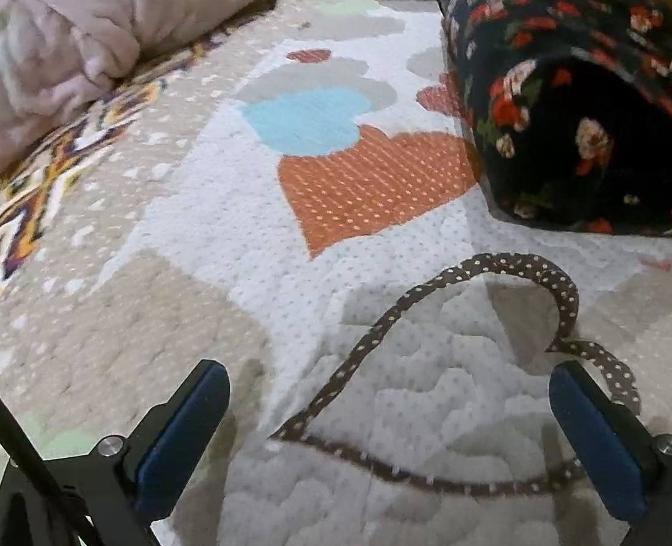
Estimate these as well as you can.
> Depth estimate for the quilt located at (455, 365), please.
Around 12.8cm.
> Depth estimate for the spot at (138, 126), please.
Around 27.3cm.
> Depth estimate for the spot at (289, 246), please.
Around 17.3cm.
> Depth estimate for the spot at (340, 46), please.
Around 32.5cm.
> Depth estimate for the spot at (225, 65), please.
Around 32.7cm.
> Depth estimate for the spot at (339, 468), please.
Around 11.0cm.
